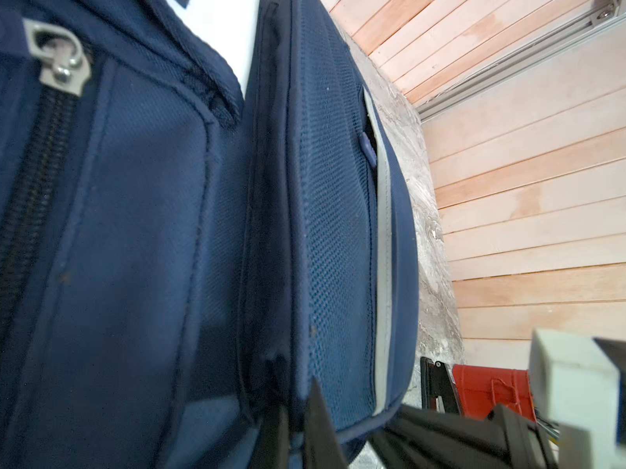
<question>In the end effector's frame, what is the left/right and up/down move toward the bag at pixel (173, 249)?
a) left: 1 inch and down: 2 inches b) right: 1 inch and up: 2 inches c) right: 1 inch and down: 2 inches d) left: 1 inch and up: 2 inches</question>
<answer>d</answer>
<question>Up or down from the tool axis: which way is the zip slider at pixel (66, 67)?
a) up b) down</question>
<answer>a</answer>
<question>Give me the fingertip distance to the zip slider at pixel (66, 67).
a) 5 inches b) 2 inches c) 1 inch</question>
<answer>a</answer>
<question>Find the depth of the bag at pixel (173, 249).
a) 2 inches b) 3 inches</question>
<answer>b</answer>
